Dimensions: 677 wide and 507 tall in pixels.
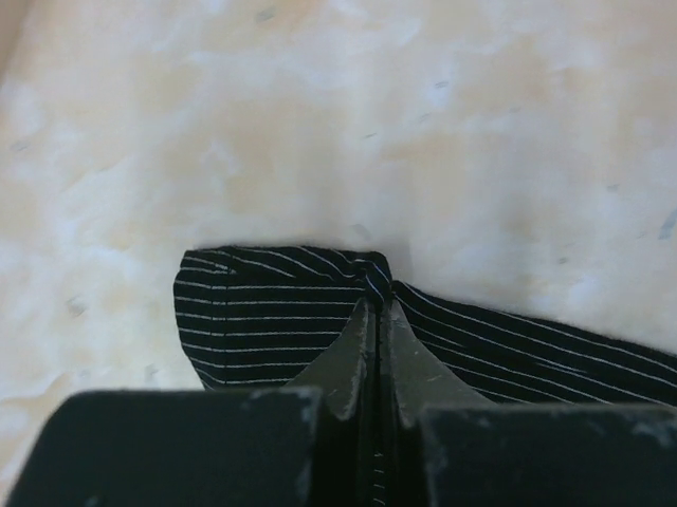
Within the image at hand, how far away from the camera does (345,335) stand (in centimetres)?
12.0

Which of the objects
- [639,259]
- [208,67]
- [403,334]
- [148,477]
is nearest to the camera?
[148,477]

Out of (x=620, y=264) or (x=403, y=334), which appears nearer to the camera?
(x=403, y=334)

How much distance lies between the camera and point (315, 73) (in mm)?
158

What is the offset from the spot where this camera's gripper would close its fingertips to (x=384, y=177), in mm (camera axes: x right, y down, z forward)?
(2, -45, 5)

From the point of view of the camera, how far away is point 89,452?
0.109 ft

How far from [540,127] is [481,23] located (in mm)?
40

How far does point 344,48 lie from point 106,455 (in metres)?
0.151

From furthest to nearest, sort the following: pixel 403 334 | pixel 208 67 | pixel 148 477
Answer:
pixel 208 67 > pixel 403 334 > pixel 148 477

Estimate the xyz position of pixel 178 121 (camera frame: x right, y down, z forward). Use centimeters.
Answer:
(-5.6, -4.6, 16.6)

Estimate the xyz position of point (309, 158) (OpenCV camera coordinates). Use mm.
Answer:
(-10, -32, 158)

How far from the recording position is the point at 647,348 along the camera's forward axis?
13.7 cm

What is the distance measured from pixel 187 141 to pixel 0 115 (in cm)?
7.2

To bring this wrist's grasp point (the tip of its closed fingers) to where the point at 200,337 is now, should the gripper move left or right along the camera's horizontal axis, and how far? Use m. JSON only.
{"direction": "left", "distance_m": 0.061}

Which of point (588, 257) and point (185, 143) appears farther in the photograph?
point (185, 143)

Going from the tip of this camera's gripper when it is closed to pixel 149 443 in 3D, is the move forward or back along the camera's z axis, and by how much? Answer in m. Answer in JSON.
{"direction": "back", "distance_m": 0.115}

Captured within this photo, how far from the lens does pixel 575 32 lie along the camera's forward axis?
14.3 cm

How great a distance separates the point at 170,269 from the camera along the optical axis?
165 mm

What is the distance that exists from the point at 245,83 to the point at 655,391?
0.557 ft

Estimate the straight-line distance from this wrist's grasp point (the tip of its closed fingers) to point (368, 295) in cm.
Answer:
0.8

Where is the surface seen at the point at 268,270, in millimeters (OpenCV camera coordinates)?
(-24, 6, 159)

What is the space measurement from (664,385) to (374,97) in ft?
0.436

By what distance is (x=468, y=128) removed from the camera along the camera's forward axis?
0.489 feet

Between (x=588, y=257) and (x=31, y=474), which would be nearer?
(x=31, y=474)

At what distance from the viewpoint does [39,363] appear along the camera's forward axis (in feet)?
0.568

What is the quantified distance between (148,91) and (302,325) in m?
0.100

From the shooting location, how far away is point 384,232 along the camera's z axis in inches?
6.02
